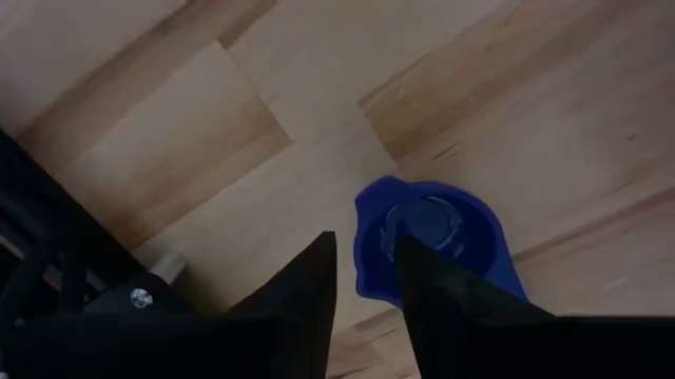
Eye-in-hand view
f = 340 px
If you want to line up with the smooth dark blue bowl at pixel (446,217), is it a left or a right move? -> right
From the gripper's perspective, how far above or below its aim is the smooth dark blue bowl in centimeters? Number only. Positive means down. -> -0.1
Robot self-check: advance 1.2 centimeters in gripper direction; still short of the smooth dark blue bowl? -> yes
